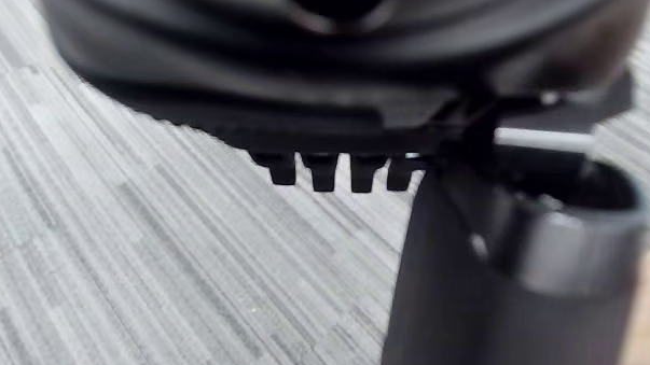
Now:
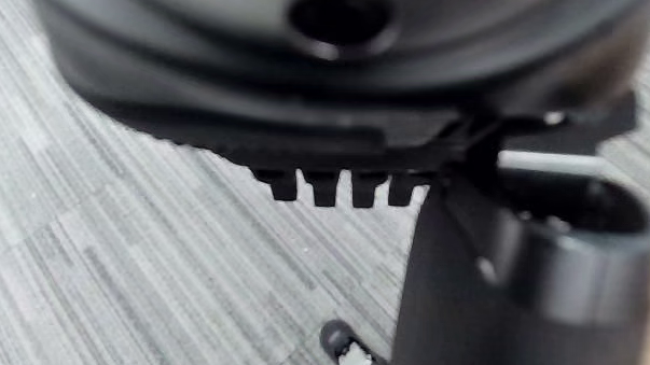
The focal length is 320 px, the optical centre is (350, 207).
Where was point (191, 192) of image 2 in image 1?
[130, 246]
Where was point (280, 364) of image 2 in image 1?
out of view
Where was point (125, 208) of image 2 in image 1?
[51, 264]
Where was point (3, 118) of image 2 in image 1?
out of view
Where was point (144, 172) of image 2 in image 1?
[80, 224]
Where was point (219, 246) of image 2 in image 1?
[155, 307]
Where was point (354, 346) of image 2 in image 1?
out of view
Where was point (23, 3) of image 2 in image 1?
out of view
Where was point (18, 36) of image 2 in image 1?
out of view
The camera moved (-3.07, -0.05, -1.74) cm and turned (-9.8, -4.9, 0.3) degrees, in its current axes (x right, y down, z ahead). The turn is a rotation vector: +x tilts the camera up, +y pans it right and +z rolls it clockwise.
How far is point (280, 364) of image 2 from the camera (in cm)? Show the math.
In image 1: out of view, so can't triangulate
Depth by eye: about 52.8 cm
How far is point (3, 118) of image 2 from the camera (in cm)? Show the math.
In image 1: out of view, so can't triangulate
Depth by eye: about 63.4 cm
